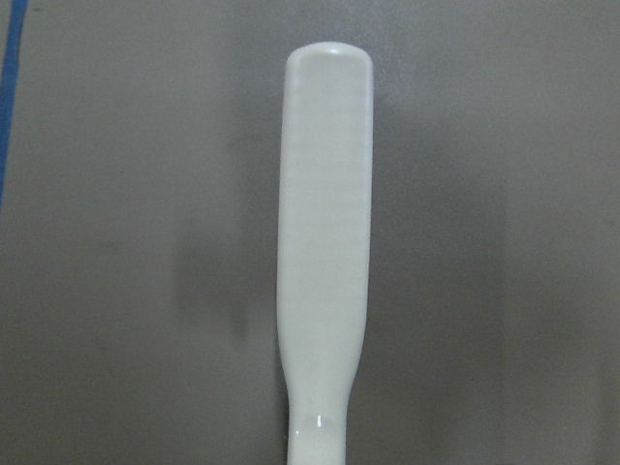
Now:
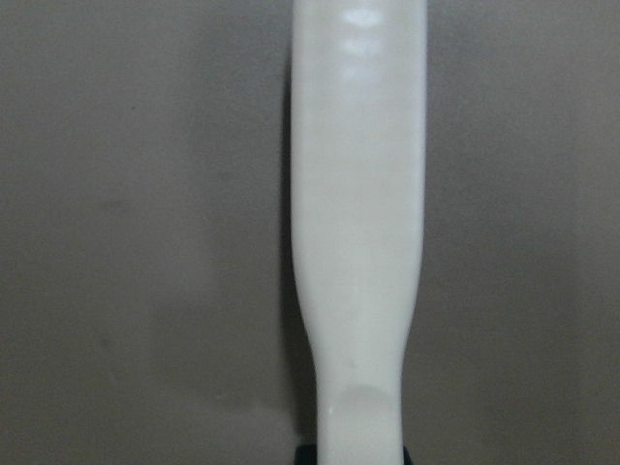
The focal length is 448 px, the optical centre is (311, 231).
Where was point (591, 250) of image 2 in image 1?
[466, 272]
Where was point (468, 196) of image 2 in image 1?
[374, 235]
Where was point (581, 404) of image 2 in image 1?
[462, 387]
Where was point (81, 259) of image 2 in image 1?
[92, 288]
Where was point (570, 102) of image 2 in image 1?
[448, 164]
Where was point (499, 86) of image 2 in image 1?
[395, 154]
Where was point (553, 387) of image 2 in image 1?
[441, 375]
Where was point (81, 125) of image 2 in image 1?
[91, 189]
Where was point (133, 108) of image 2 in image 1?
[128, 176]
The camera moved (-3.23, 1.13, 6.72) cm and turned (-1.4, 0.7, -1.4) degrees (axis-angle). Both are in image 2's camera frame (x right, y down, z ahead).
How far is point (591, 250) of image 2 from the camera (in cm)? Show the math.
Same point in image 1: (466, 272)
Lens distortion: small
Corrected for the turn = (466, 272) rotated by (1.4, -0.7, 1.4) degrees = (459, 265)
Disparity in x = 459 - 591 = -132 px
Pixels from centre = 459 - 311 = 148 px
Depth = (focal length * move right - pixels from centre * move ahead) / disparity = (448 * (-3.23) - 148 * 6.72) / (-132) = (-1447.04 - 994.56) / (-132) = -2441.6 / (-132) = 18.5 cm
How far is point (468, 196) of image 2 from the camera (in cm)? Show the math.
Same point in image 1: (374, 235)
Lens distortion: small
Corrected for the turn = (374, 235) rotated by (1.4, -0.7, 1.4) degrees = (368, 226)
Disparity in x = 368 - 468 = -100 px
Pixels from centre = 368 - 311 = 57 px
Depth = (focal length * move right - pixels from centre * move ahead) / disparity = (448 * (-3.23) - 57 * 6.72) / (-100) = (-1447.04 - 383.04) / (-100) = -1830.08 / (-100) = 18.3 cm
